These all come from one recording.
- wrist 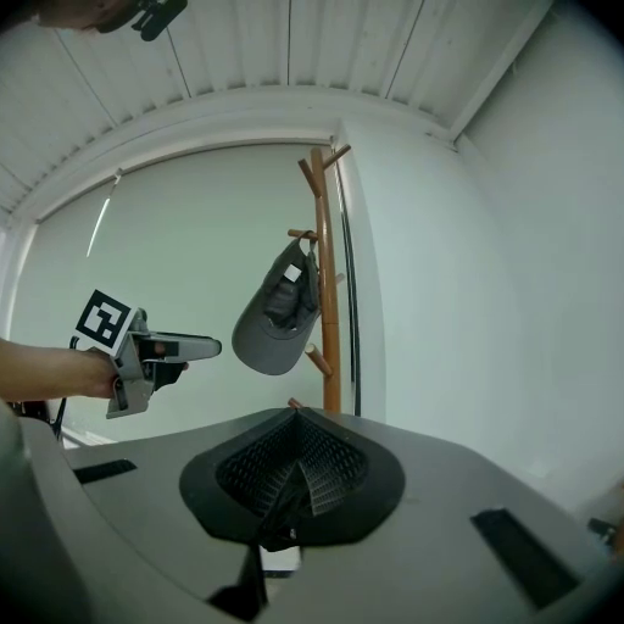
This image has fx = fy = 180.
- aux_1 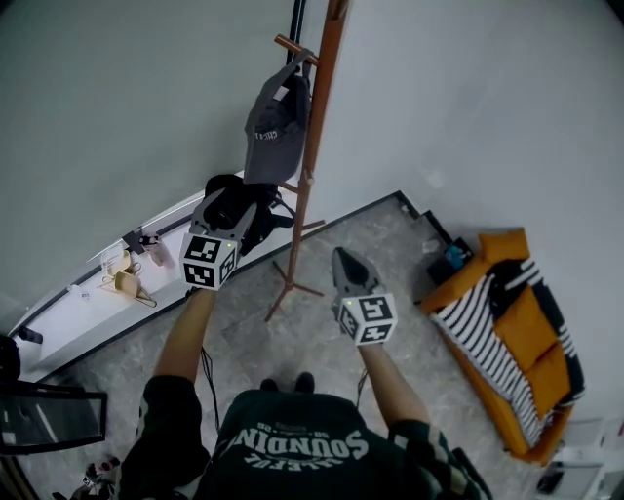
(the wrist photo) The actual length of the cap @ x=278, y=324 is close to 9.4 inches.
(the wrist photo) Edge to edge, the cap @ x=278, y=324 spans 5.0 inches.
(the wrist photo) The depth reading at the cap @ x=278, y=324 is 13.9 inches.
